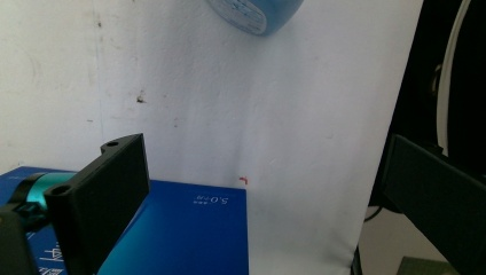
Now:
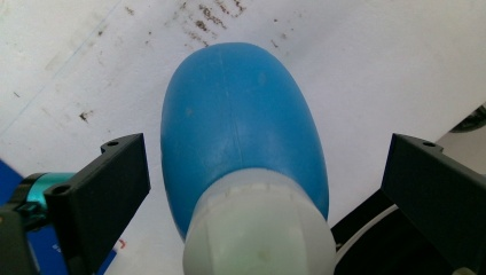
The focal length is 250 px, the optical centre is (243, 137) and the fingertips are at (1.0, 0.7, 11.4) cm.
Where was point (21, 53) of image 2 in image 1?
[69, 87]
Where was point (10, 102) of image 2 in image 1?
[90, 129]
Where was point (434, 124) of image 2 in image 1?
out of view
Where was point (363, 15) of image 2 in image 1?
out of view
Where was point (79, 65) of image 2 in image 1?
[107, 63]
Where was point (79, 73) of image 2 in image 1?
[112, 69]
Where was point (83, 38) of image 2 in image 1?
[93, 39]
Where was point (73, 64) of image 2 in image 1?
[103, 65]
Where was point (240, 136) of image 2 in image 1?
out of view
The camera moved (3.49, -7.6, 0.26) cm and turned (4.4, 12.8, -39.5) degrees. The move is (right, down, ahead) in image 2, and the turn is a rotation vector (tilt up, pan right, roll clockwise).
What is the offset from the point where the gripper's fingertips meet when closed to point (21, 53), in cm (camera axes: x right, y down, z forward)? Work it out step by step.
Same point in image 1: (69, 87)
Lens distortion: small
With the camera's turn undone = (69, 87) rotated by (-4.4, -12.8, 39.5) degrees = (65, -34)
Shift in y = -34 - 53 = -87 px
Pixels from centre = -34 - 137 = -171 px
Depth = (focal length * move down - pixels from centre * move ahead) / shift = (250 * (-7.6) - (-171) * 0.26) / (-87) = (-1900 - (-44.46)) / (-87) = -1855.54 / (-87) = 21.3 cm
Right of the camera ~ -19.1 cm
Down from the camera ~ -7.3 cm
Offset = (right, down, depth) - fingertips = (-19.1, -7.3, 21.3) - (1.0, 0.7, 11.4) = (-20.1, -8.0, 9.9) cm
Between the fingers? no
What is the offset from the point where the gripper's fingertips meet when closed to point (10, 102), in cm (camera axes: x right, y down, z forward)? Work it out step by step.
Same point in image 1: (90, 129)
Lens distortion: small
With the camera's turn undone = (90, 129) rotated by (-4.4, -12.8, 39.5) degrees = (51, 16)
Shift in y = 16 - 102 = -86 px
Pixels from centre = 16 - 137 = -121 px
Depth = (focal length * move down - pixels from centre * move ahead) / shift = (250 * (-7.6) - (-121) * 0.26) / (-86) = (-1900 - (-31.46)) / (-86) = -1868.54 / (-86) = 21.7 cm
Right of the camera ~ -20.4 cm
Down from the camera ~ -3.1 cm
Offset = (right, down, depth) - fingertips = (-20.4, -3.1, 21.7) - (1.0, 0.7, 11.4) = (-21.4, -3.8, 10.3) cm
Between the fingers? no
